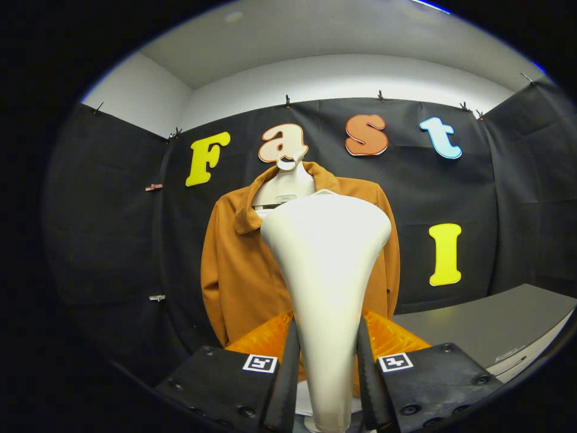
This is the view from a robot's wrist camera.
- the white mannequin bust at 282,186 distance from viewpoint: 41.6 centimetres
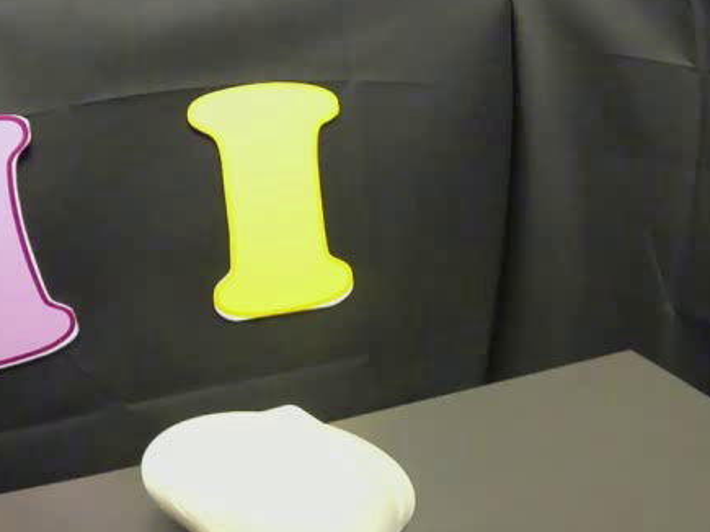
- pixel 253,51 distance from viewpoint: 57.8 centimetres
